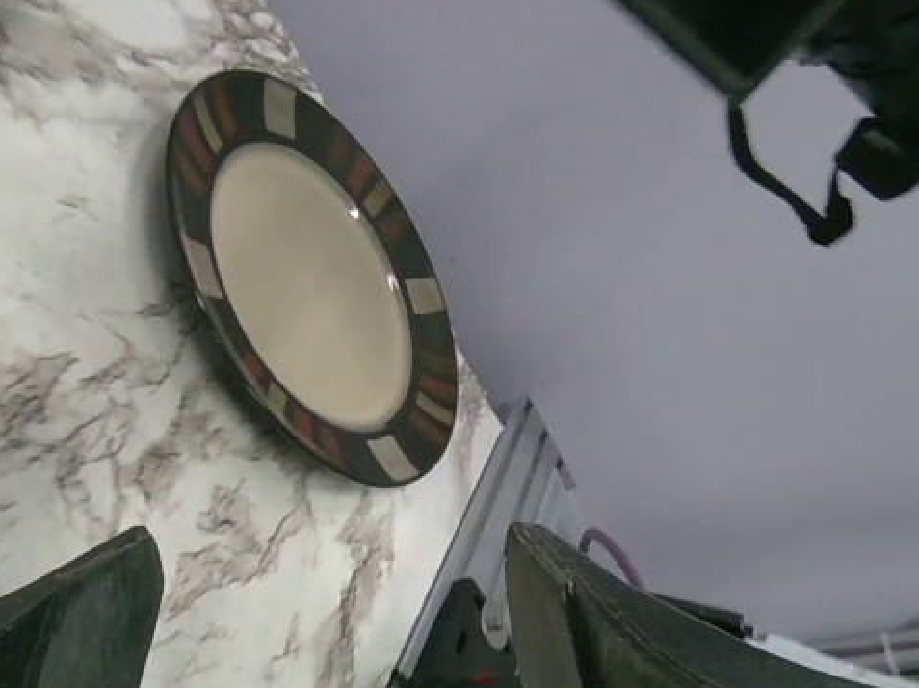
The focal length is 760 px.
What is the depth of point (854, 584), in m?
0.584
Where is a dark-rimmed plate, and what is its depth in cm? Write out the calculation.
Position in the image: (234, 110)
Opposite edges: (212, 78), (414, 481)
Span in the image = √((414 − 212)² + (481 − 78)²) = 451 px
Real span ≈ 21.9 cm
Distance from the camera = focal length × real span ÷ span in the image = 760 × 21.9 ÷ 451 = 36.9 cm
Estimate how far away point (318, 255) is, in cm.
41.3
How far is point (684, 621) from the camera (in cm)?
9.4
